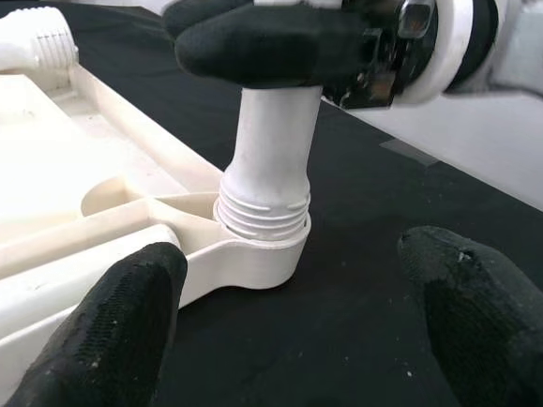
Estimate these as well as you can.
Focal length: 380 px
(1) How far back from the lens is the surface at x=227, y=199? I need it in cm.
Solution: Approx. 20.1 centimetres.
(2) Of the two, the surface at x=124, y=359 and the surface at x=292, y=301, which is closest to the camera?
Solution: The surface at x=124, y=359.
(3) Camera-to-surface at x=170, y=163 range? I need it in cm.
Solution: Approx. 29.5 centimetres.
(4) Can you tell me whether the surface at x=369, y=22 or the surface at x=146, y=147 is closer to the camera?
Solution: The surface at x=369, y=22.
